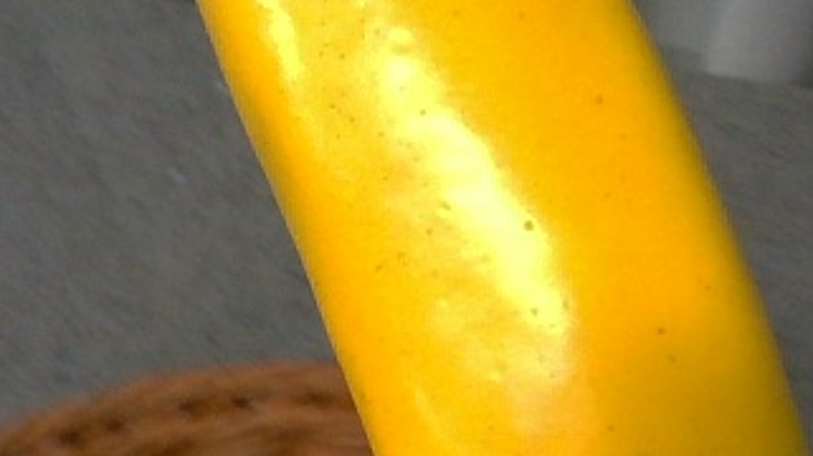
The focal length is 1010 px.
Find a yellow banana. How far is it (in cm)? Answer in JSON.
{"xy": [464, 120], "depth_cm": 7.5}
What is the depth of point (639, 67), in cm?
8.0
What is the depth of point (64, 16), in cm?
40.4
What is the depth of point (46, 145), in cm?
36.3
